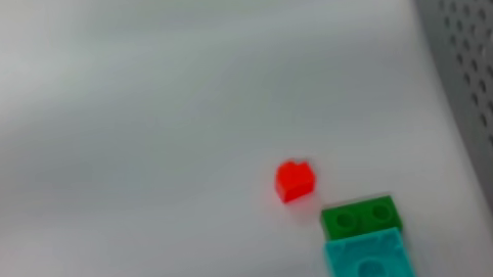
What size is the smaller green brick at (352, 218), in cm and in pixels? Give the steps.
Physical span ≈ 3.2 cm
Opposite edges: (322, 223), (397, 212)
Apparent span = √((397 − 322)² + (223 − 212)²) = 76 px
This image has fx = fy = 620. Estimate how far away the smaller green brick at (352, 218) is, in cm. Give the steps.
Distance from the camera = focal length × physical span / apparent span = 620 × 3.2 / 76 = 26.1 cm
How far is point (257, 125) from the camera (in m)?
0.31
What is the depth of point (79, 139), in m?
0.32
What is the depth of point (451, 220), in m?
0.28
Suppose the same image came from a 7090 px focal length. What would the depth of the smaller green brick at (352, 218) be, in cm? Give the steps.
Distance from the camera = focal length × physical span / apparent span = 7090 × 3.2 / 76 = 298.5 cm
